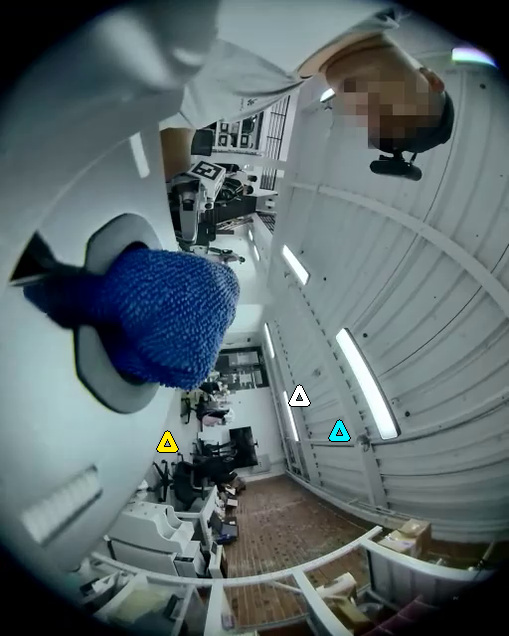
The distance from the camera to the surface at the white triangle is 11.6 ft.
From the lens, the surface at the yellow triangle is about 6.3 ft away.
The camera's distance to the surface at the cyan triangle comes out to 6.6 ft.
